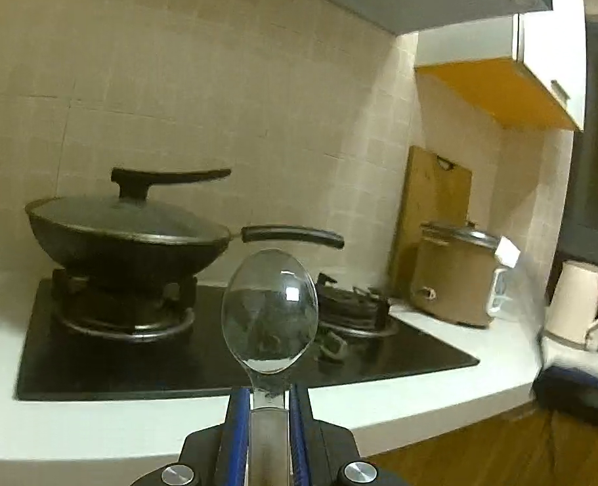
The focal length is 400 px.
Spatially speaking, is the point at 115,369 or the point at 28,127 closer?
the point at 115,369

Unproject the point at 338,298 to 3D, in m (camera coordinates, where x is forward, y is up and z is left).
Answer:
(0.772, -0.106, -0.077)

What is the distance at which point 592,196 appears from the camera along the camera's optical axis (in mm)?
1395

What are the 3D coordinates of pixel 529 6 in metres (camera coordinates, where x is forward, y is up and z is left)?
(0.684, 0.548, -0.519)

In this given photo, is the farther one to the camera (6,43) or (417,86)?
(417,86)

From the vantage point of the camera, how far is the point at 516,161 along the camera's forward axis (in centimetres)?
135.2

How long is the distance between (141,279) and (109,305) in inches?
2.96

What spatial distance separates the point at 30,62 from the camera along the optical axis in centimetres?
62.4

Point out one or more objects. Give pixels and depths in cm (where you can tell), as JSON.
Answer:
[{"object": "kettle", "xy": [577, 302], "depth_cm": 97.3}, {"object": "rice cooker", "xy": [459, 272], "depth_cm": 94.0}, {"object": "lidded wok", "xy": [130, 236], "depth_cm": 43.2}, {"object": "metal spoon", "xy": [270, 322]}]

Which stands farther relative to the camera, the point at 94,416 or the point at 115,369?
the point at 115,369

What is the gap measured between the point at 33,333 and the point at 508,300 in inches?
54.87

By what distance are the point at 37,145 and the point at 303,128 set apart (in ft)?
2.02

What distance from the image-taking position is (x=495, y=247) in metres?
0.91

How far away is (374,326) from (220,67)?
64.5 centimetres

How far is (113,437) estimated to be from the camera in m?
0.29

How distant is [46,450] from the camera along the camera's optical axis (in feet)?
0.79

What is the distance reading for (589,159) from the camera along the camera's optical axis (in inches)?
56.27

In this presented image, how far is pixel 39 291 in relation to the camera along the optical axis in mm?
574
